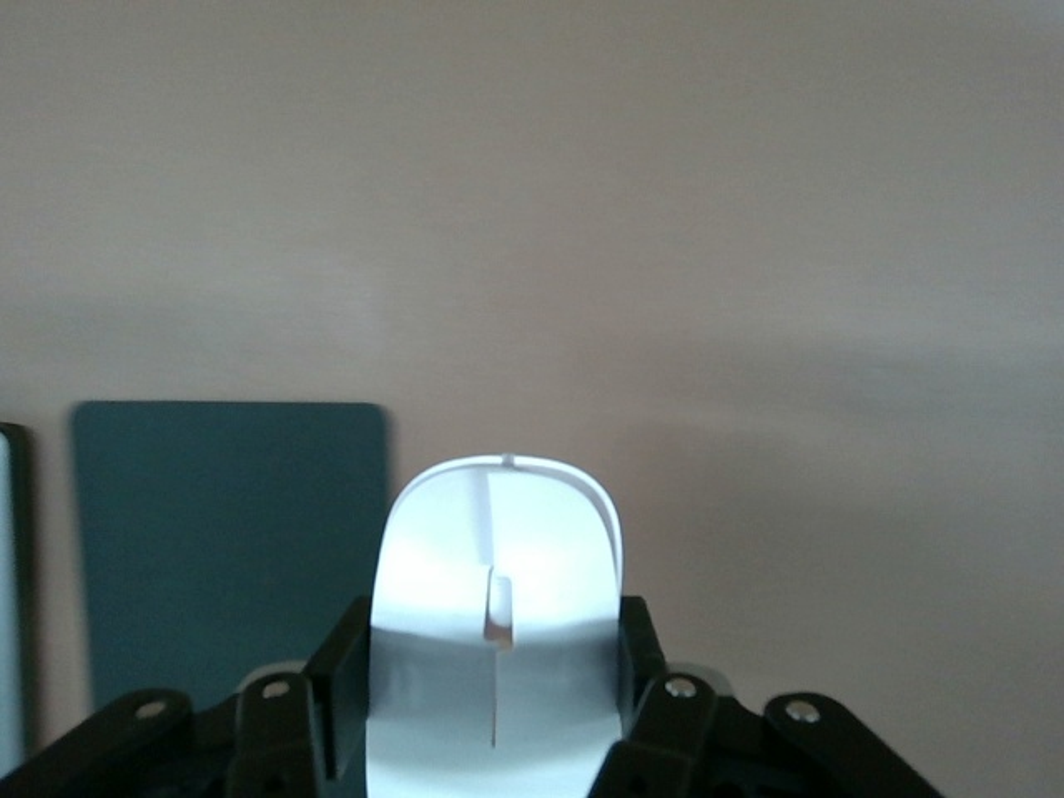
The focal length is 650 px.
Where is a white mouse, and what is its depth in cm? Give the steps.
Pixel: (496, 591)
Opposite edges: (371, 625), (615, 628)
Size in pixels = √((615 − 371)² + (628 − 625)²) = 244 px
Actual size ≈ 5.2 cm
Depth = focal length × actual size ÷ size in pixels = 650 × 5.2 ÷ 244 = 13.9 cm
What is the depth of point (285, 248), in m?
0.30
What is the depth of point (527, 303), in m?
0.30
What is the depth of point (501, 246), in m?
0.29
